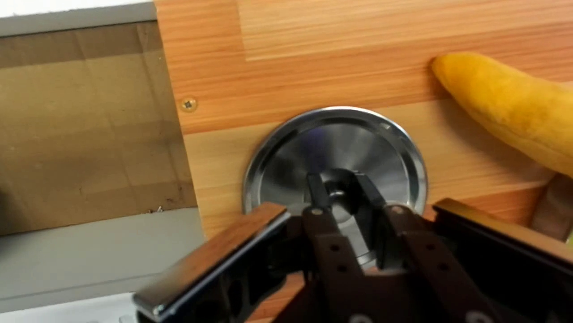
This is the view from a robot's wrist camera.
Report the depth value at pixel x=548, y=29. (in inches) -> Around 6.5in
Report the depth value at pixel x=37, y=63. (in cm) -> Around 22.7cm
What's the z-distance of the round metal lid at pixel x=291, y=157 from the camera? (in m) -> Around 0.168m
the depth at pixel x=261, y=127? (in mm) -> Around 167mm
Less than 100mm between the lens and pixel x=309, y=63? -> No
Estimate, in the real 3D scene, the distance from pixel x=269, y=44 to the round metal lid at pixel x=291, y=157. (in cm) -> Around 5.5cm
